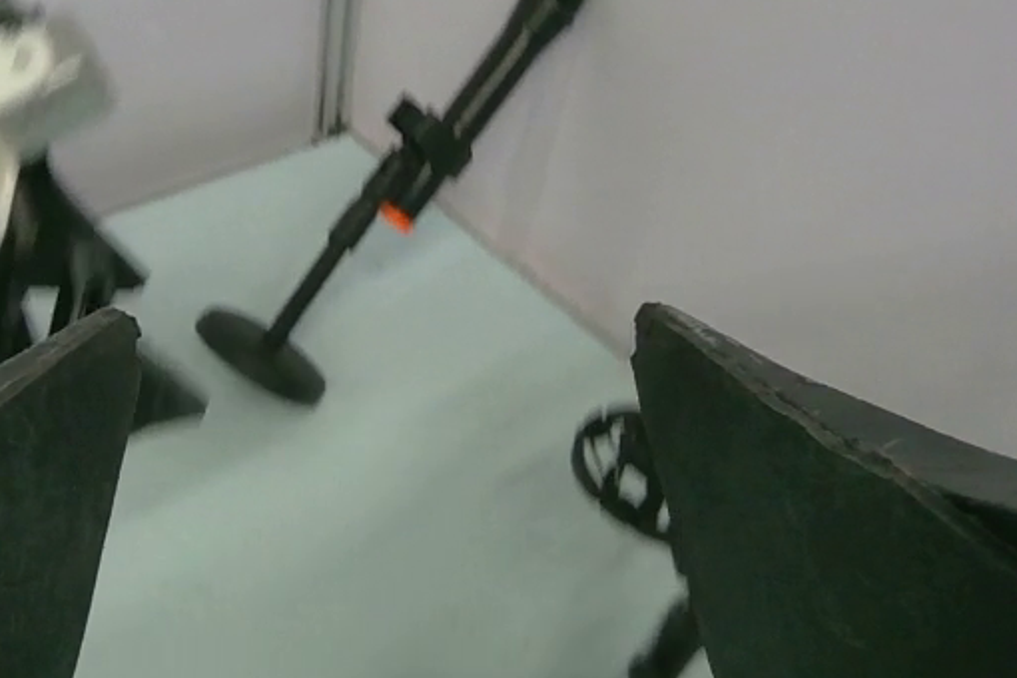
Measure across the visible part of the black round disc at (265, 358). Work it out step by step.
Physical size ≈ 10.5 cm
Edges: (202, 317), (320, 395)
Size in pixels = √((320 − 202)² + (395 − 317)²) = 141 px
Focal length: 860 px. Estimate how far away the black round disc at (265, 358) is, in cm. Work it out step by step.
Distance from the camera = focal length × physical size ÷ size in pixels = 860 × 10.5 ÷ 141 = 64.0 cm
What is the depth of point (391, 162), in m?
0.636
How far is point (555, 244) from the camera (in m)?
0.797
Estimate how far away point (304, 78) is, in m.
0.964
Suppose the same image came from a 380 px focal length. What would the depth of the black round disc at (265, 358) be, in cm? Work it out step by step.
Distance from the camera = focal length × physical size ÷ size in pixels = 380 × 10.5 ÷ 141 = 28.3 cm
